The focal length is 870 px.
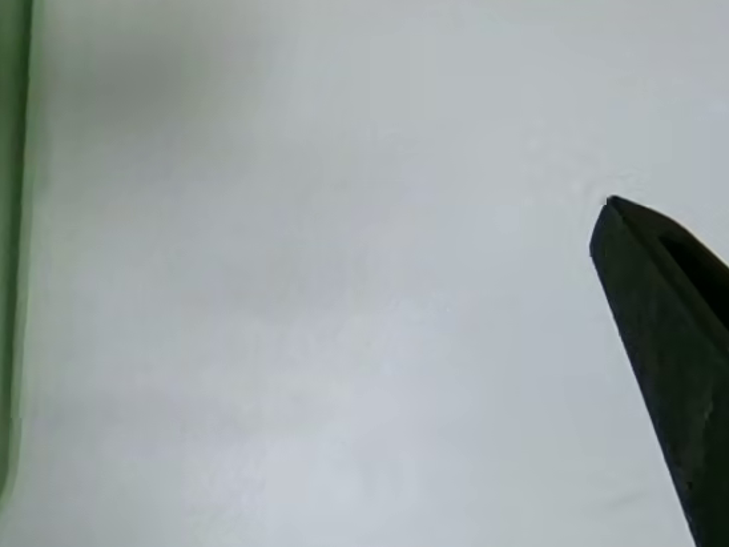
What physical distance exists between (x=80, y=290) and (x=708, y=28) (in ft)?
0.712

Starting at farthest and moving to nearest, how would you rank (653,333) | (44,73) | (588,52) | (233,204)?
(588,52), (233,204), (44,73), (653,333)

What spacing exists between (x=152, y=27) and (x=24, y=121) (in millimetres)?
47

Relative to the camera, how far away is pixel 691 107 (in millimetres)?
304

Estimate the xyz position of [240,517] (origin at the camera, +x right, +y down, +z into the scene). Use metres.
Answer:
(-0.040, 0.077, 0.273)

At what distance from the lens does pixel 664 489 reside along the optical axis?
31.5 cm

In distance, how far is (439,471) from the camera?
29.1 centimetres

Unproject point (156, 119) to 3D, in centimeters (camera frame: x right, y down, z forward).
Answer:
(-6.3, -4.6, 25.2)

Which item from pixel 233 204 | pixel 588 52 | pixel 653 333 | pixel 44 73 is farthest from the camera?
pixel 588 52

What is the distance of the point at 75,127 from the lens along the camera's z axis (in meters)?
0.245

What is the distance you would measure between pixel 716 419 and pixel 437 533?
208 millimetres

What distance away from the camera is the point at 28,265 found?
0.245m

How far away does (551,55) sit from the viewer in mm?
288

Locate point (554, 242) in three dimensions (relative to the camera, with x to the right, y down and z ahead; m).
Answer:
(0.058, -0.010, 0.294)

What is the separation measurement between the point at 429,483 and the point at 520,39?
0.474 feet

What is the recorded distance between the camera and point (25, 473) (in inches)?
9.89

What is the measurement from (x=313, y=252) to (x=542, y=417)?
0.309 ft

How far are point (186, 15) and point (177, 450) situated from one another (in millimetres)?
133

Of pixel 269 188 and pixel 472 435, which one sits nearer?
pixel 269 188

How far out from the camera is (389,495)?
0.286 meters

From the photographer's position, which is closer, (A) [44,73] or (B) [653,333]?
(B) [653,333]

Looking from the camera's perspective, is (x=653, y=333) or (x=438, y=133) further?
(x=438, y=133)

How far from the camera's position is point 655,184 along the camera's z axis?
303mm
